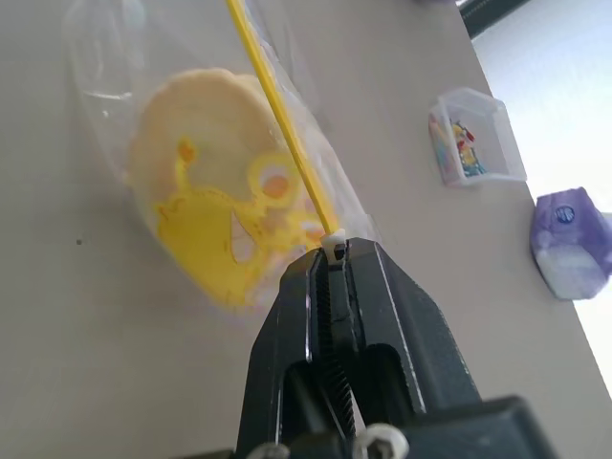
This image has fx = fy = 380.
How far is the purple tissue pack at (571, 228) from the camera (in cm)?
52.6
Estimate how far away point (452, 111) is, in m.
0.432
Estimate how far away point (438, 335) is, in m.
0.062
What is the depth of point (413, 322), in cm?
6.3
